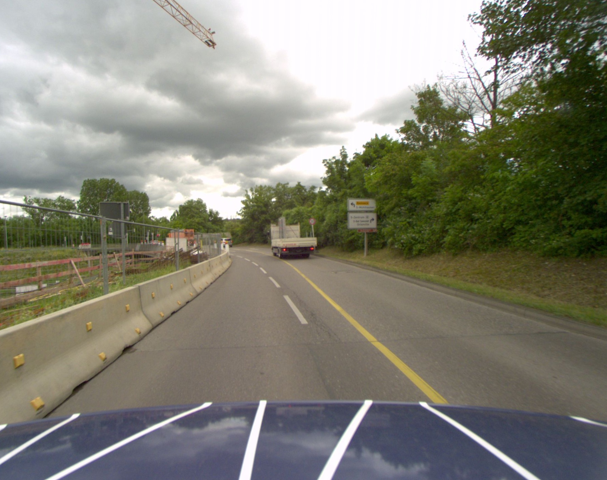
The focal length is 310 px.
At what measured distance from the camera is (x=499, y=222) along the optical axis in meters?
10.8

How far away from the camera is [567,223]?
821cm

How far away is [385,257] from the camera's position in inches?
696

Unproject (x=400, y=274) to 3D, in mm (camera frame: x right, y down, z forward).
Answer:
(3464, 1276, 12025)

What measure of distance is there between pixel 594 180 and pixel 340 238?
17258mm

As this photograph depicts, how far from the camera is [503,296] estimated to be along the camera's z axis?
318 inches

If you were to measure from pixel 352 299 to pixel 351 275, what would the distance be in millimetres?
5164

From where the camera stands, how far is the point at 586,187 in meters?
7.80

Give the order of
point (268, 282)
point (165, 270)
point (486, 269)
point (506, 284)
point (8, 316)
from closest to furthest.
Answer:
point (8, 316) → point (506, 284) → point (486, 269) → point (268, 282) → point (165, 270)

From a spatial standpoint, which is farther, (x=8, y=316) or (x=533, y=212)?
(x=533, y=212)

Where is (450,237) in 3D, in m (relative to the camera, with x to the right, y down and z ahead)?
(5.59, -0.08, 13.03)

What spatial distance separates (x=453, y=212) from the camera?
12764mm

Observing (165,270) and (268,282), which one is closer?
(268,282)

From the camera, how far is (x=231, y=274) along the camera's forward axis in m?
15.0

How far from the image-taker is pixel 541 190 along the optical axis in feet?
32.3

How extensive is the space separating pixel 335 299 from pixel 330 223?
56.4ft

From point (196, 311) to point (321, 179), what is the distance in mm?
24793

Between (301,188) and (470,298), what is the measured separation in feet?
126

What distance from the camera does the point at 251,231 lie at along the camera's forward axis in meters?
54.3

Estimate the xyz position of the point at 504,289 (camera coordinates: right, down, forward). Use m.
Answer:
(5.09, 1.29, 8.83)

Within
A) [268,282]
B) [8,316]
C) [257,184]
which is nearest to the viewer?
[8,316]

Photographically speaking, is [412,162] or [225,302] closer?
[225,302]

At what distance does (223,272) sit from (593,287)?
12.4 metres
